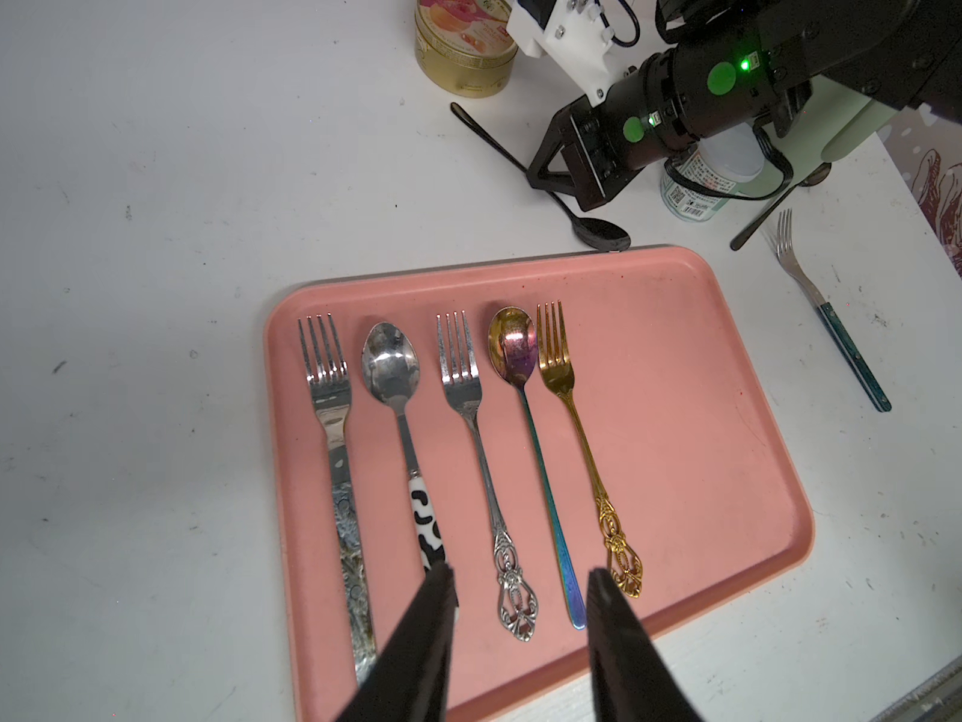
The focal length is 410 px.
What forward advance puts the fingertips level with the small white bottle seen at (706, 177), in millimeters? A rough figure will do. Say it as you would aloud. Three hundred thirty-nine millimetres.
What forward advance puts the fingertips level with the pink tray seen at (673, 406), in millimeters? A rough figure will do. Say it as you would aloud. Two hundred twenty-four millimetres.
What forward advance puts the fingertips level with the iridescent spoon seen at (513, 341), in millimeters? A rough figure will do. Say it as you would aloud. Two hundred six millimetres.
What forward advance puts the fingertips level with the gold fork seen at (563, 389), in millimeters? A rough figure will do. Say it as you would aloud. Two hundred eight millimetres.
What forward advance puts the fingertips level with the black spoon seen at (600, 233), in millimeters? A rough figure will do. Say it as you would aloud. Three hundred fifteen millimetres.
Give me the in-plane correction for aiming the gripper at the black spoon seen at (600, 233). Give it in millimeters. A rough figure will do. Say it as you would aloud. Seventy millimetres right, then twelve millimetres up.
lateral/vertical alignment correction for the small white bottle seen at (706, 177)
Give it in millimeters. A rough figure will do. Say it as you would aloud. One hundred sixty-nine millimetres right, then fifty-four millimetres up.
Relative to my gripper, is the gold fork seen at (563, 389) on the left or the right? Right.
